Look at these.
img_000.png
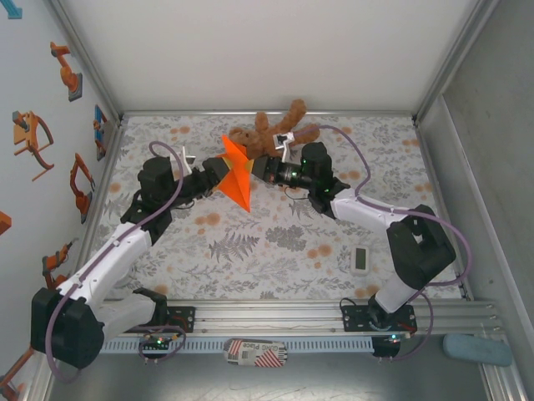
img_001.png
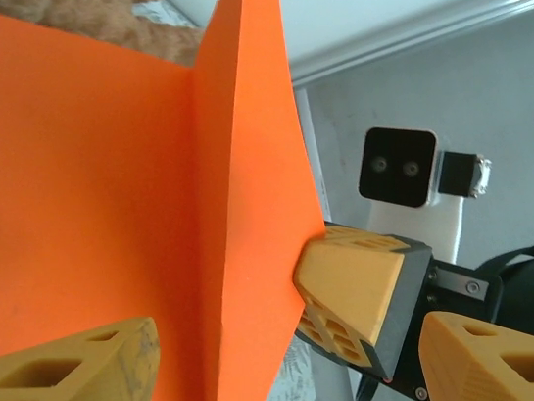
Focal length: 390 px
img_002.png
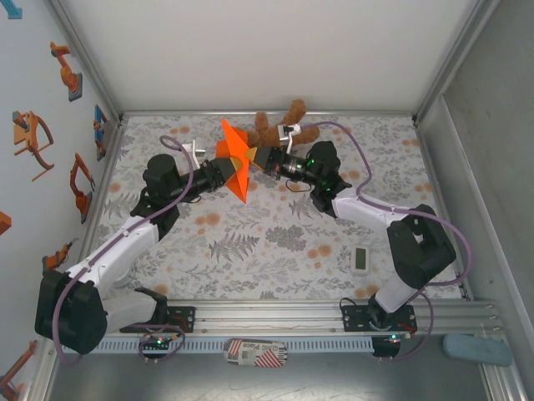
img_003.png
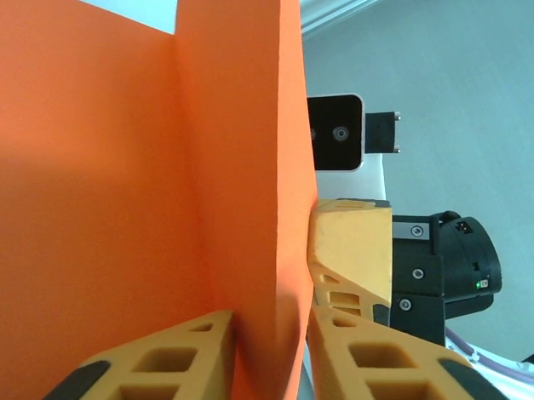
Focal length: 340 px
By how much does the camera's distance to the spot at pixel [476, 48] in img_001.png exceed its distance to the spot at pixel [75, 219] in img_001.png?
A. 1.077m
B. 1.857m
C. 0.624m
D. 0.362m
C
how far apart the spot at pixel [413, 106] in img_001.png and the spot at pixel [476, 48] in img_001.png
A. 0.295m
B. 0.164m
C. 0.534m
B
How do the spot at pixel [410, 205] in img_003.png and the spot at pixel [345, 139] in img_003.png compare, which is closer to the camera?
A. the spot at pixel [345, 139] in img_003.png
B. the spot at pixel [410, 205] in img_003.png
A
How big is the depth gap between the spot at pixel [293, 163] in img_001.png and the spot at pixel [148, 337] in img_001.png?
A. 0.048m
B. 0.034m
B
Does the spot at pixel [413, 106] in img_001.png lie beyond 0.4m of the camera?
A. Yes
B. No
A
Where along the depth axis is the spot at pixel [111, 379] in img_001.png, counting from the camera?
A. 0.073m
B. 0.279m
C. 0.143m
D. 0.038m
A
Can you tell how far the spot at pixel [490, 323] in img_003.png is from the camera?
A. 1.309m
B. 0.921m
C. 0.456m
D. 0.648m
D
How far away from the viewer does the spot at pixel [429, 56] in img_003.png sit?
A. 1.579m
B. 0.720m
B
